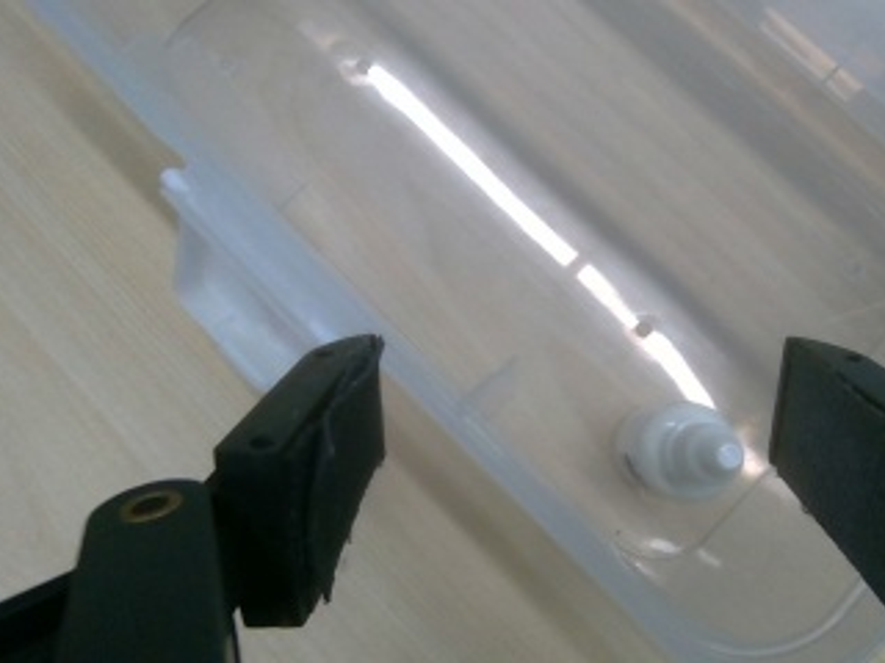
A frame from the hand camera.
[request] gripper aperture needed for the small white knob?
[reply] about 41mm
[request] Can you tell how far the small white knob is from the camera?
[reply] about 236mm
